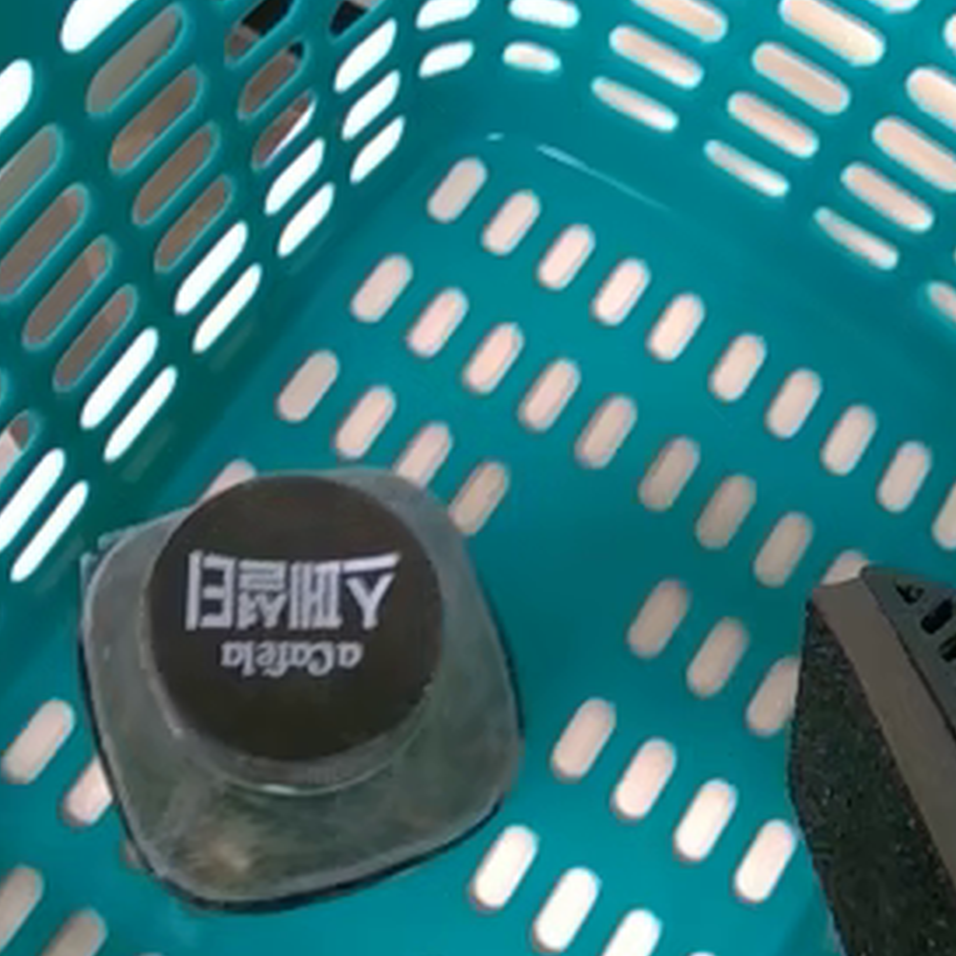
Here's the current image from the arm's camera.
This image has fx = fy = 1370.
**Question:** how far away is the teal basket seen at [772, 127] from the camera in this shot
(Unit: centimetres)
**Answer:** The z-distance from the camera to the teal basket seen at [772, 127] is 34.8 centimetres.

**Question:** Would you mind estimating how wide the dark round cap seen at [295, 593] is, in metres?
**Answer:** The dark round cap seen at [295, 593] measures 0.037 metres across.

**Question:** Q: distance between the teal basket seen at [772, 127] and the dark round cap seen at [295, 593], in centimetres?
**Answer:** The 3D distance between the teal basket seen at [772, 127] and the dark round cap seen at [295, 593] comes to 22.7 centimetres.

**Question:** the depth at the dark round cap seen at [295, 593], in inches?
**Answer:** Relative to the camera, the dark round cap seen at [295, 593] sits at a depth of 6.9 inches.

